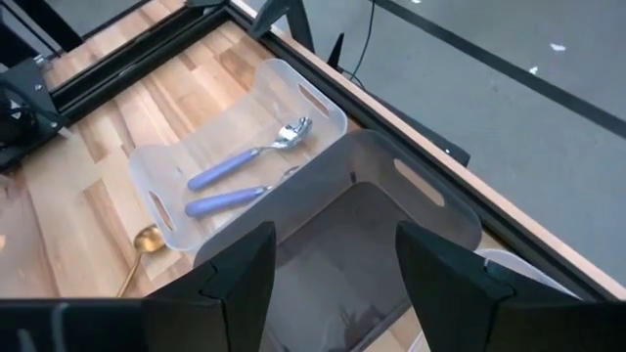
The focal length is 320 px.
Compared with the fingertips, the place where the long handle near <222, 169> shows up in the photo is higher.
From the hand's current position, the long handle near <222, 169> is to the left.
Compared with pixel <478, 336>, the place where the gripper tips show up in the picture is higher.
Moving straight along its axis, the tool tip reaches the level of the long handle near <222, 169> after 0.262 m.
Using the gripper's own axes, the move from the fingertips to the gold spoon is 0.194 m left, 0.140 m down and 0.213 m forward.
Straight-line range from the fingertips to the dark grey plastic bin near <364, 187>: 0.238 m.
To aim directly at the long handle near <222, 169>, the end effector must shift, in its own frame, down.
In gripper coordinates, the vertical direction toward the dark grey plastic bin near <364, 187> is down.
